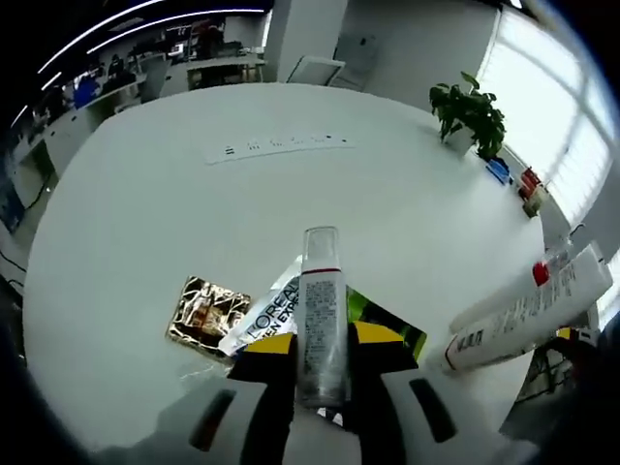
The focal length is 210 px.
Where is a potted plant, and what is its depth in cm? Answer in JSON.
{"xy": [470, 120], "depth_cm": 48.2}
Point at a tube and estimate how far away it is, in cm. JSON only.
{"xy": [322, 334], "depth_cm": 9.1}
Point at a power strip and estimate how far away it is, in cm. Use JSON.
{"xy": [257, 147], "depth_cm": 31.8}
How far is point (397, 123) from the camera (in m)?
0.623
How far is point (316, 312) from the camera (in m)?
0.103
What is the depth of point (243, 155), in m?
0.297
